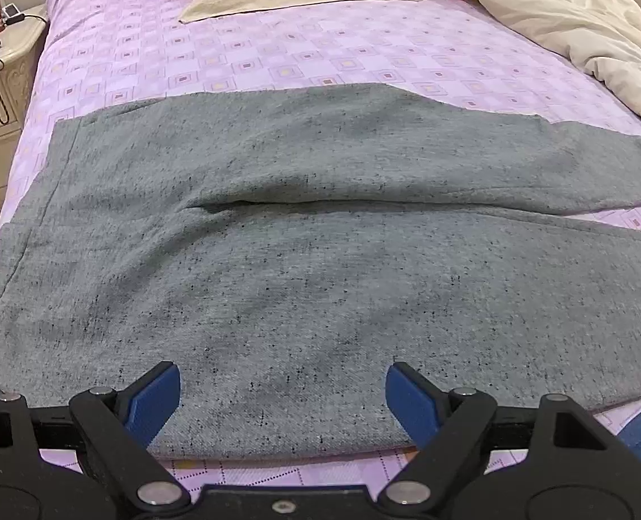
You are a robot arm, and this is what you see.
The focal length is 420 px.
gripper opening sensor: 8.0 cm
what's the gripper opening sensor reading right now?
8.0 cm
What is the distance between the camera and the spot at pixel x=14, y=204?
341 mm.
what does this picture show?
a pair of grey trousers laid out on a bed with a light purple patterned sheet, with a black and blue gripper in front.
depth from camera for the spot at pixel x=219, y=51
521 mm.
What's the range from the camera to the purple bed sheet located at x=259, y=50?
520 mm.
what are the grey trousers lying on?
they're lying on a bed covered with a patterned sheet.
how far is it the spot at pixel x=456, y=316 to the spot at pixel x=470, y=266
46 mm.
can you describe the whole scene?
a pair of speckled grey trousers is spread across a bed with a pale purple sheet printed with little squares. there's some cream-coloured fabric at the far side of the bed and part of a beige bedside table in the top left corner. a black gripper with blue pads reaches in from the bottom.
